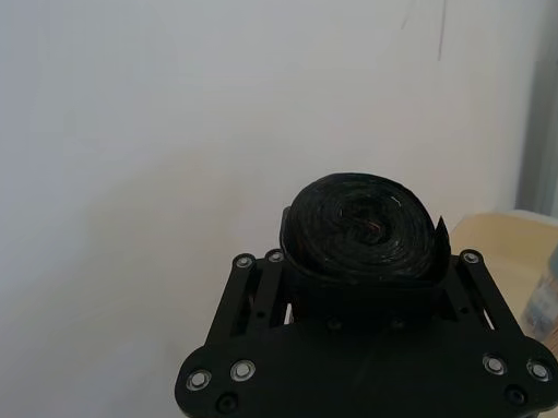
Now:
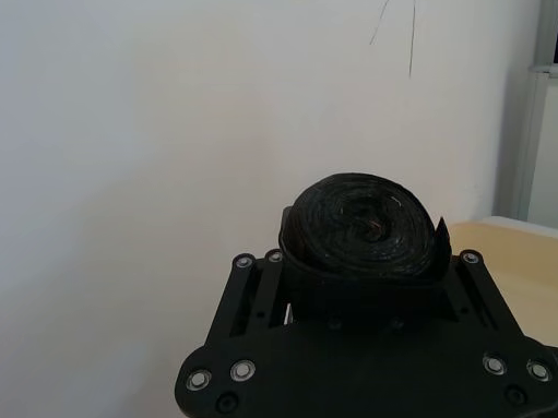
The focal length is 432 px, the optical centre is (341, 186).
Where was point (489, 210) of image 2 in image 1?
[512, 202]
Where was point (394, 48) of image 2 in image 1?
[424, 36]
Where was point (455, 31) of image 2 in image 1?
[485, 21]
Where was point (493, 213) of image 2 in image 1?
[515, 205]
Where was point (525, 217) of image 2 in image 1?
[549, 210]
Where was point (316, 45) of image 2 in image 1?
[350, 31]
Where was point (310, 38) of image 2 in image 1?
[345, 24]
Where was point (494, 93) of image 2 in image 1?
[521, 85]
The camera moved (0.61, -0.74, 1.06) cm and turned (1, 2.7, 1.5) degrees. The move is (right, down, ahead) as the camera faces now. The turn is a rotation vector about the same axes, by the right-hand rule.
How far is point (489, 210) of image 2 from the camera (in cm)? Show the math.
Same point in image 1: (512, 202)
Lens distortion: small
With the camera's turn undone = (512, 202) rotated by (-1, -2.7, -1.5) degrees = (489, 205)
Parallax in y = 205 - 210 = -5 px, too small to triangulate
Estimated depth ≈ 88.7 cm
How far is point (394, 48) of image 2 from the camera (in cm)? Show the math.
Same point in image 1: (424, 36)
Lens distortion: small
With the camera's turn undone = (424, 36) rotated by (-1, -2.7, -1.5) degrees = (399, 44)
Parallax in x = 399 - 394 = 5 px, too small to triangulate
Estimated depth ≈ 37.0 cm
